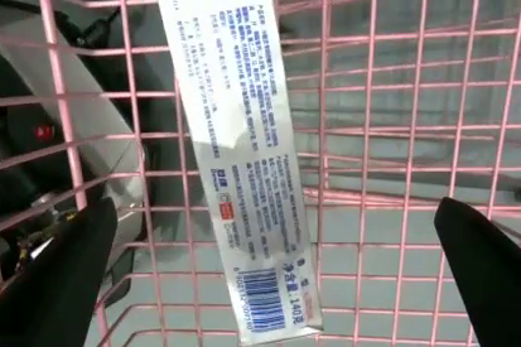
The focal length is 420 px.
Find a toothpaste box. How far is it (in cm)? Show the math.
Position in the image: (250, 164)
Opposite edges: (201, 175), (296, 153)
Size in the image = sqrt((296 - 201)^2 + (175 - 153)^2) = 98 px
Actual size ≈ 3.9 cm
Distance from the camera = focal length * actual size / size in the image = 420 * 3.9 / 98 = 16.7 cm
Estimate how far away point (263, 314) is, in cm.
18.9
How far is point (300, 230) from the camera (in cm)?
17.7
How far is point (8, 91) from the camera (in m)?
0.62
